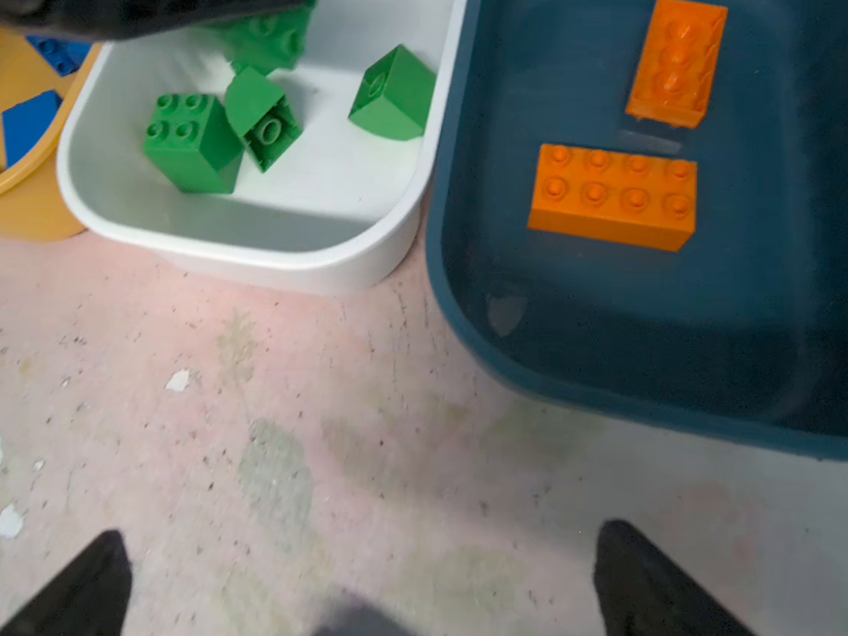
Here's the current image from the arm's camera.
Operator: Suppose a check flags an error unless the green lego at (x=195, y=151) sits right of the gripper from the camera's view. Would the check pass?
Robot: No.
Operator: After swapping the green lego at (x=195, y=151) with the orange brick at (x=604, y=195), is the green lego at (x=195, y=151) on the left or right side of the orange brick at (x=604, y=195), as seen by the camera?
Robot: Right.
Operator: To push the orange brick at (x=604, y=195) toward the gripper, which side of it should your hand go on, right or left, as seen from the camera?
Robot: Right.
